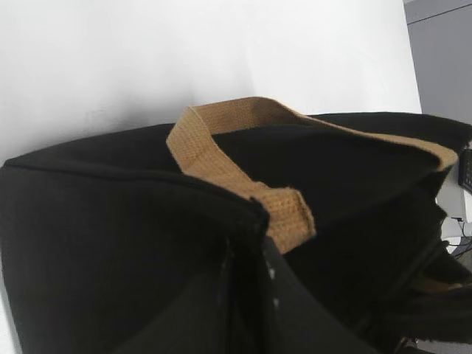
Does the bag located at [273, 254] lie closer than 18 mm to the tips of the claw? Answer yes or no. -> No.
